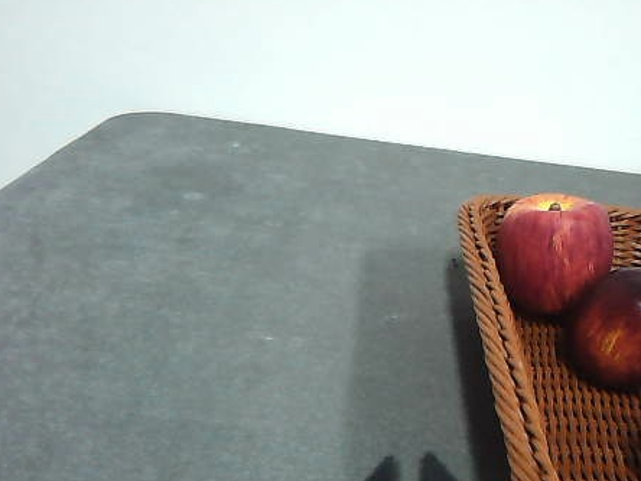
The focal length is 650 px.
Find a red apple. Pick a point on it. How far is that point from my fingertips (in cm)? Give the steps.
Where the fingertips would meet: at (416, 474), depth ≈ 12.3 cm
Red apple: at (555, 244), depth ≈ 36.7 cm
Forward = object depth − fingertip depth = 36.7 − 12.3 = 24.4 cm
Right of the fingertips ≈ 8.0 cm
Down from the fingertips ≈ -7.0 cm
Total distance = √(forward² + right² + down²) = √(24.4² + 8.0² + (-7.0)²) = 26.6 cm
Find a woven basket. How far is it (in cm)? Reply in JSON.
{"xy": [570, 432], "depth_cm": 31.6}
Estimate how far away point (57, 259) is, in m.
0.41
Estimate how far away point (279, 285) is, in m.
0.42
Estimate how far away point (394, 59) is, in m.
0.67
